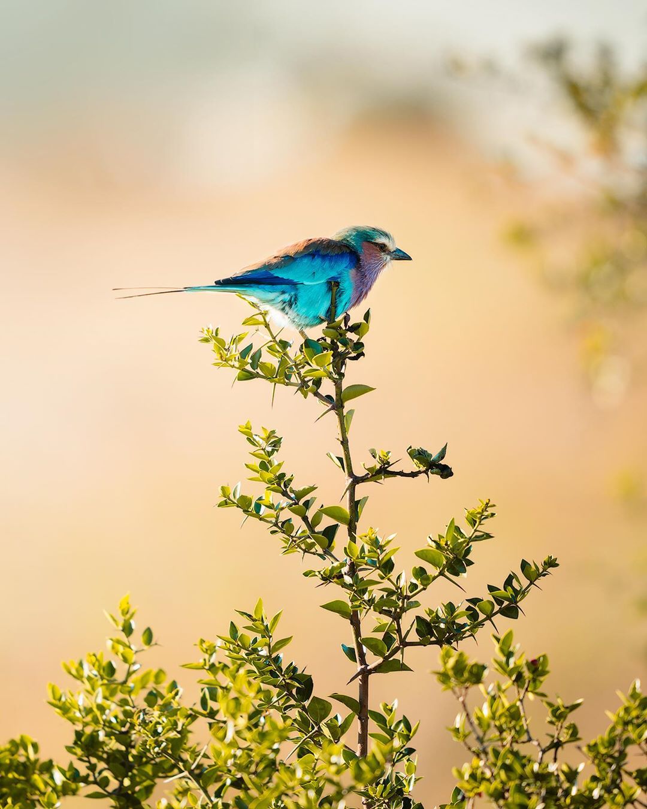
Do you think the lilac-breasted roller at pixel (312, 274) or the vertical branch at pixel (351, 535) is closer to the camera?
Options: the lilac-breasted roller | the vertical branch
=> the vertical branch
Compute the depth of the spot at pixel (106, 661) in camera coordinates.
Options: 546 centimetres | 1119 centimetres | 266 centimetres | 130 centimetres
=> 130 centimetres
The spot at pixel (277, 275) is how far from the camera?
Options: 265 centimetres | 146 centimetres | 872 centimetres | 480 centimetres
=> 146 centimetres
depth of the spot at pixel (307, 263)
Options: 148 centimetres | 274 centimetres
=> 148 centimetres
